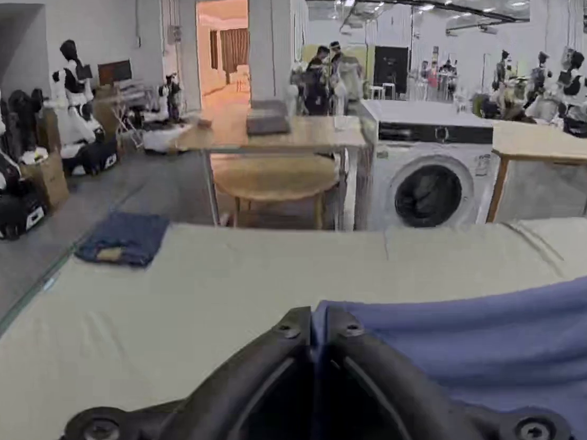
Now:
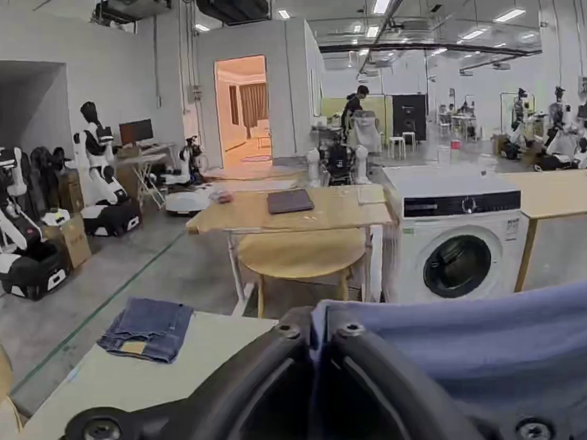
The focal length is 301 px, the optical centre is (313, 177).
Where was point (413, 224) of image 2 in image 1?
[386, 149]
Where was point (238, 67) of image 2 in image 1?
[221, 10]
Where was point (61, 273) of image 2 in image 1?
[39, 211]
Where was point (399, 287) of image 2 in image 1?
[371, 214]
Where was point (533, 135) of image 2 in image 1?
[513, 98]
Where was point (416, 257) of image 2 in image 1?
[389, 182]
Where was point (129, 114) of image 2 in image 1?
[108, 55]
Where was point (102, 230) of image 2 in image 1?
[80, 169]
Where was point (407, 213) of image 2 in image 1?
[381, 137]
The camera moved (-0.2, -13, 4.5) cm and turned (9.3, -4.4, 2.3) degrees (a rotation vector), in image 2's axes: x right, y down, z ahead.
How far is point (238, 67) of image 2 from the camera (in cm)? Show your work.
Same point in image 1: (221, 10)
Lens distortion: too large to triangulate
Depth by eye ≈ 624.2 cm
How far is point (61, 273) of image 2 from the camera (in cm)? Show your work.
Same point in image 1: (39, 211)
Lens distortion: too large to triangulate
Depth by eye ≈ 187.9 cm
